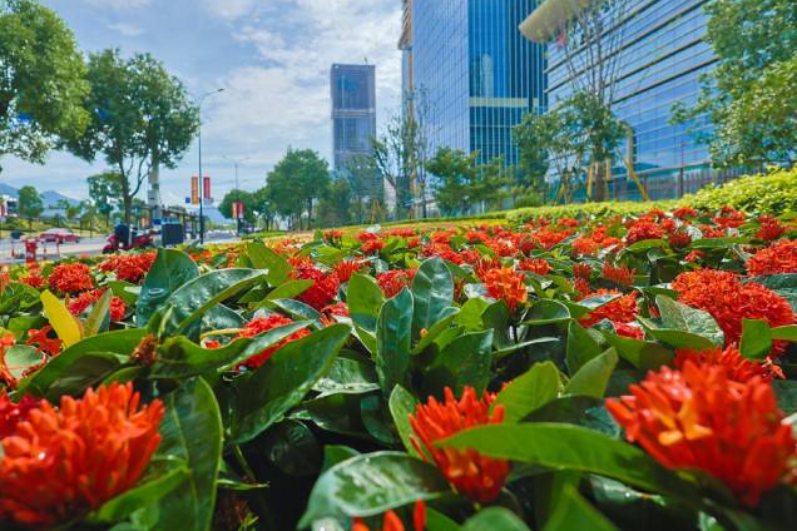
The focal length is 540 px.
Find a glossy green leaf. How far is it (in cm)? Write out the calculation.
Pixel: (372, 486)
Opposite edges: (310, 500), (437, 472)
Apparent span = √((437 - 310)² + (500 - 472)²) = 130 px
Actual span ≈ 5.4 cm
Depth = focal length · actual span / apparent span = 540 · 5.4 / 130 = 22.4 cm
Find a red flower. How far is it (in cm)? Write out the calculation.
Pixel: (74, 453)
Opposite edges: (1, 496), (162, 406)
Apparent span = √((162 - 1)² + (496 - 406)²) = 184 px
Actual span ≈ 7.3 cm
Depth = focal length · actual span / apparent span = 540 · 7.3 / 184 = 21.4 cm
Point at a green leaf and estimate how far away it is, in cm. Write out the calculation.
Pixel: (570, 452)
Opposite edges: (440, 442), (688, 487)
Apparent span = √((688 - 440)² + (487 - 442)²) = 252 px
Actual span ≈ 10.0 cm
Depth = focal length · actual span / apparent span = 540 · 10.0 / 252 = 21.4 cm
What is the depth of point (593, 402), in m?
0.27
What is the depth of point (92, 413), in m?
0.22
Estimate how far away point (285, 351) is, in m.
0.32
